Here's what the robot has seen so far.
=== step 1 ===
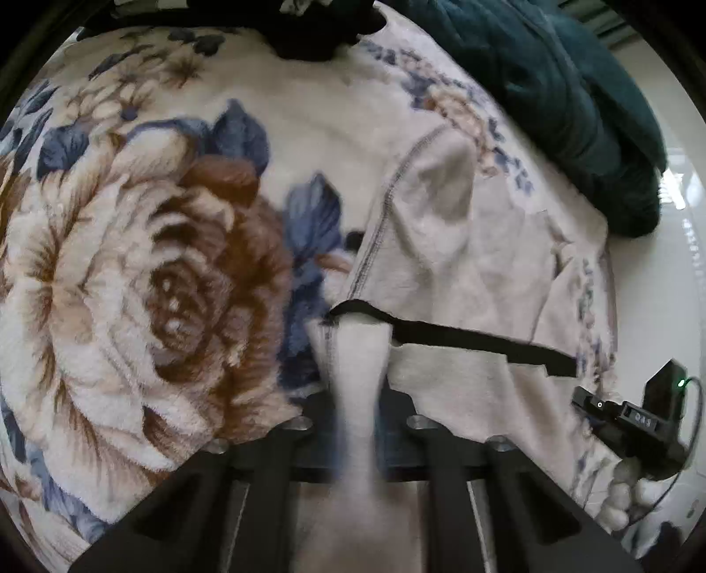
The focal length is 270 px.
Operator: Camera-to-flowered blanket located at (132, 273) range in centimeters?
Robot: I'd estimate 8.4 cm.
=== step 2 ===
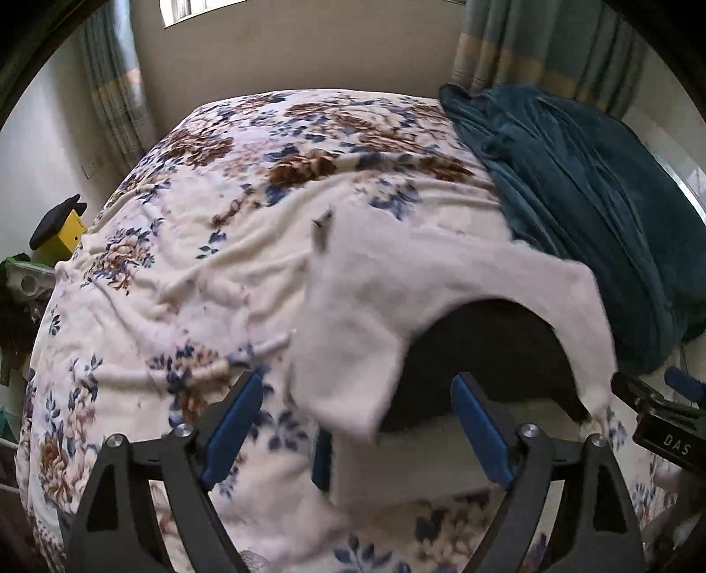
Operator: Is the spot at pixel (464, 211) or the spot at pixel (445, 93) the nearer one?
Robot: The closer one is the spot at pixel (464, 211).
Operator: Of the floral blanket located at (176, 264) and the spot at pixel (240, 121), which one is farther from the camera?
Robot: The spot at pixel (240, 121), it's more distant.
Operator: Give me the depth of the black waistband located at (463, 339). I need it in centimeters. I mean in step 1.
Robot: Around 16.0 cm.
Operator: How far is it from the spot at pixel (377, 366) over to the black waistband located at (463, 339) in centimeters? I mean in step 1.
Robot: It's about 7.3 cm.
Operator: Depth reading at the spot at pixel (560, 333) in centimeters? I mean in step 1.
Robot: Somewhere near 23.5 cm.
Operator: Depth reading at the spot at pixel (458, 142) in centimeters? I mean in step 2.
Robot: I'd say 58.6 cm.
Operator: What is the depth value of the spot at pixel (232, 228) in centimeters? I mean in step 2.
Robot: Roughly 40.7 cm from the viewpoint.
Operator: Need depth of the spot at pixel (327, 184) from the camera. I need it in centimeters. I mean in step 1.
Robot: 13.8 cm.
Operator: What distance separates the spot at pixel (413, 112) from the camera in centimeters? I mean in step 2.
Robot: The spot at pixel (413, 112) sits about 66.2 cm away.
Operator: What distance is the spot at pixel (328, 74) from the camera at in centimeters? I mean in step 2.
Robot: 86.3 cm.
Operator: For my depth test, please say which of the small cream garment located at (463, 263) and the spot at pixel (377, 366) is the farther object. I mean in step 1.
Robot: the small cream garment located at (463, 263)
